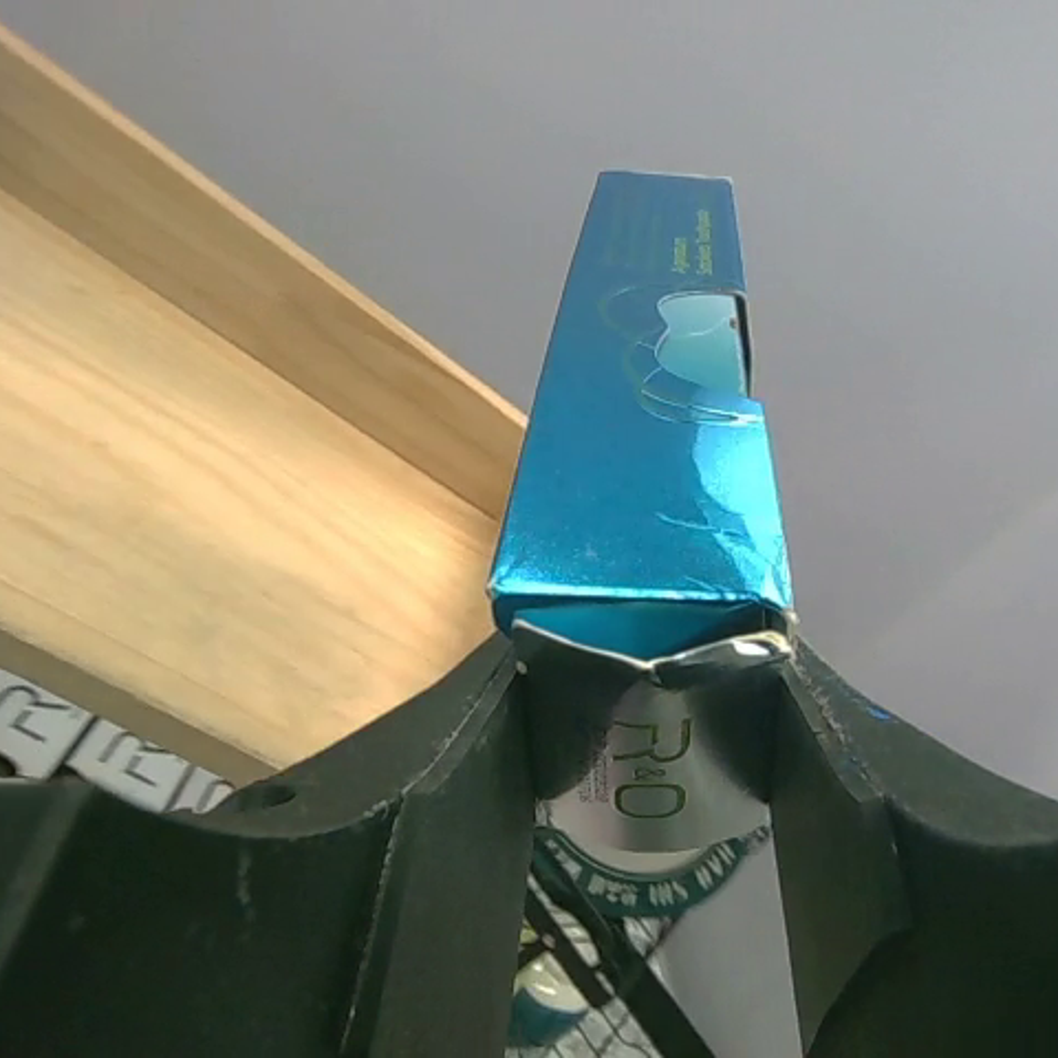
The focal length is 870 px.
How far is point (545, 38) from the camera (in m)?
0.51
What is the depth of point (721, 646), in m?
0.11
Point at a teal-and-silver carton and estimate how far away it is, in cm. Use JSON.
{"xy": [640, 578], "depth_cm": 11.5}
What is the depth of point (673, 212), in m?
0.22
